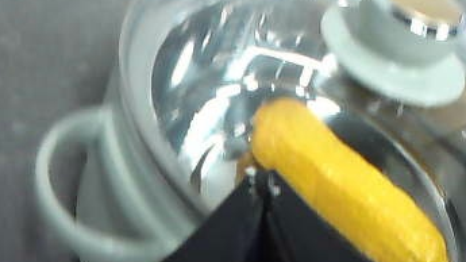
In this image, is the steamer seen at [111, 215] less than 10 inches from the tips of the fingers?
Yes
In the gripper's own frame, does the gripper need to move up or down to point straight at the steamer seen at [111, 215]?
Down
